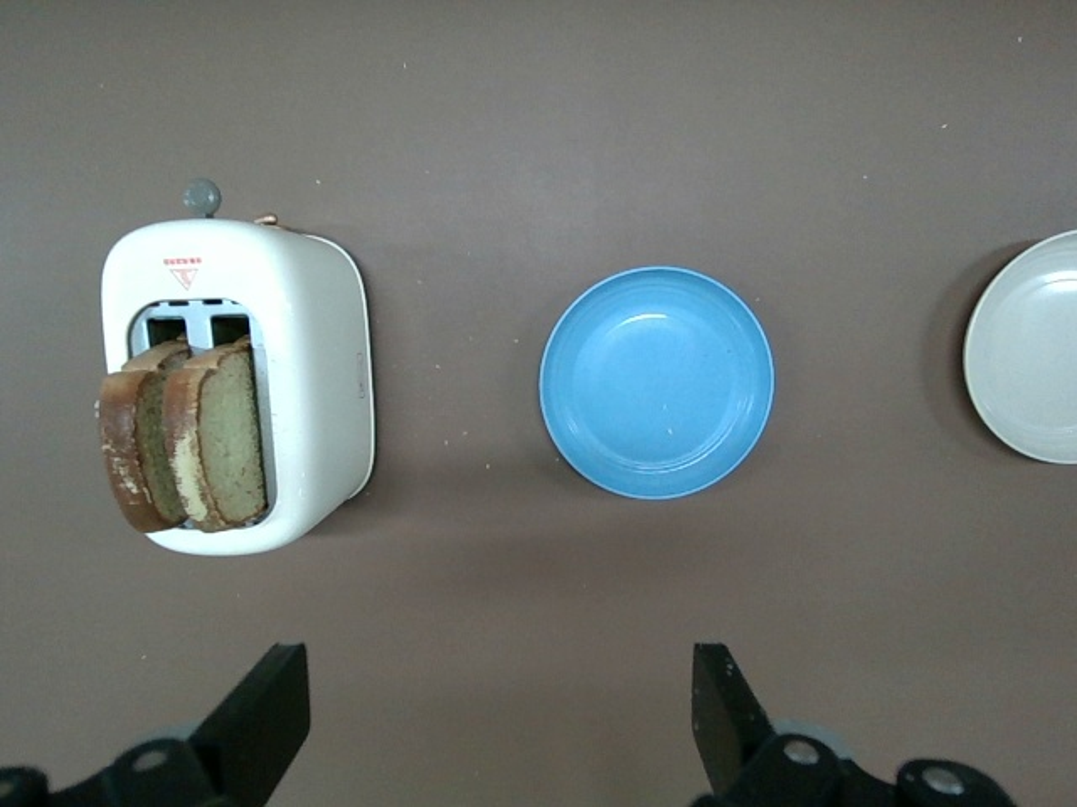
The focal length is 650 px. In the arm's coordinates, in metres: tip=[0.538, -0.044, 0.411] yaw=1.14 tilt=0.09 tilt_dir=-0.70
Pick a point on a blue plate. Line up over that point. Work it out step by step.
Blue plate: pixel (657, 377)
Going straight down, the gripper lands at: (544, 401)
Gap right in the picture: about 0.097 m
Gap up in the picture: about 0.016 m
Picture right, in the arm's axes = (cos(yaw), sin(yaw)) = (cos(1.14), sin(1.14)) = (0.418, 0.909)
Picture up, in the arm's axes = (-sin(yaw), cos(yaw)) = (-0.909, 0.418)
Move = gap right * picture right + gap up * picture up = 0.097 * (0.418, 0.909) + 0.016 * (-0.909, 0.418) = (0.026, 0.095) m
Goal = tip + move = (0.538, -0.044) + (0.026, 0.095) = (0.564, 0.051) m
Distance to move = sqrt(0.026^2 + 0.095^2) = 0.098 m
Already lined up (within 0.02 m)? 0.098 >= 0.02, so no
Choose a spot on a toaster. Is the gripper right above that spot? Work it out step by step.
Toaster: pixel (219, 281)
Going straight down, the gripper lands at: (544, 401)
Gap right in the picture: about -0.198 m
Gap up in the picture: about 0.101 m
Picture right, in the arm's axes = (cos(yaw), sin(yaw)) = (cos(1.14), sin(1.14)) = (0.418, 0.909)
Picture up, in the arm's axes = (-sin(yaw), cos(yaw)) = (-0.909, 0.418)
Move = gap right * picture right + gap up * picture up = -0.198 * (0.418, 0.909) + 0.101 * (-0.909, 0.418) = (-0.175, -0.138) m
Goal = tip + move = (0.538, -0.044) + (-0.175, -0.138) = (0.363, -0.182) m
Distance to move = sqrt((-0.175)^2 + (-0.138)^2) = 0.223 m
Lined up (within 0.02 m)? 0.223 >= 0.02, so no
